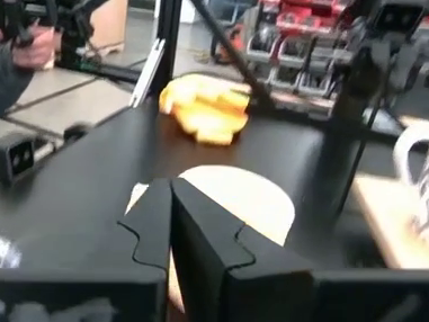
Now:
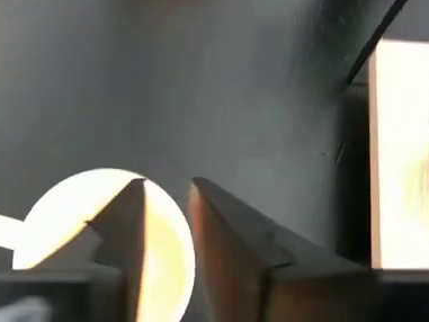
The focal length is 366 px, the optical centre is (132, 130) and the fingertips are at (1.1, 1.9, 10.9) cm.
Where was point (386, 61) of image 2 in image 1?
[366, 187]
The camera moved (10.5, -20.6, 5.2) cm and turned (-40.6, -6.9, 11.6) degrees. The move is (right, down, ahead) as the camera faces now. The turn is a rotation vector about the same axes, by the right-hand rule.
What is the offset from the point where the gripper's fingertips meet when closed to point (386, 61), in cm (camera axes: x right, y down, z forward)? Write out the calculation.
Same point in image 1: (366, 187)
Lens distortion: small
With the camera's turn undone = (366, 187) rotated by (40.6, 6.9, -11.6) degrees = (478, -184)
Shift in y = -184 - 61 = -245 px
Pixels from centre = -184 - 130 = -314 px
Depth = (focal length * move down - pixels from centre * move ahead) / shift = (366 * (-20.6) - (-314) * 5.2) / (-245) = (-7539.6 - (-1632.8)) / (-245) = -5906.8 / (-245) = 24.1 cm
Right of the camera ~ 17.0 cm
Down from the camera ~ -4.6 cm
From the fingertips = (right, down, depth) - fingertips = (17.0, -4.6, 24.1) - (1.1, 1.9, 10.9) = (15.9, -6.5, 13.2) cm
Between the fingers? no
